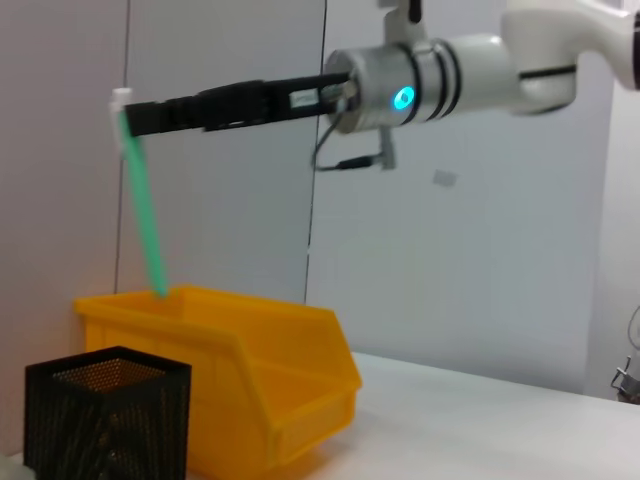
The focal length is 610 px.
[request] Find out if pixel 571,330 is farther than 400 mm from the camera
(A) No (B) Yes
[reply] (B)
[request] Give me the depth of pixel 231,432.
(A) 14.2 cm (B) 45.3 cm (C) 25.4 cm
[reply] (B)
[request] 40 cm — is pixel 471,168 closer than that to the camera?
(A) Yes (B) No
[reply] (B)
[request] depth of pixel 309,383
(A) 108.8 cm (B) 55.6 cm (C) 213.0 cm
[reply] (B)
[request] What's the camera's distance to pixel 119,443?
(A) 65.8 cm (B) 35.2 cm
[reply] (B)
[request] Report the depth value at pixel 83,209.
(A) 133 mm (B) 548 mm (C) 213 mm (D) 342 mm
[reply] (B)
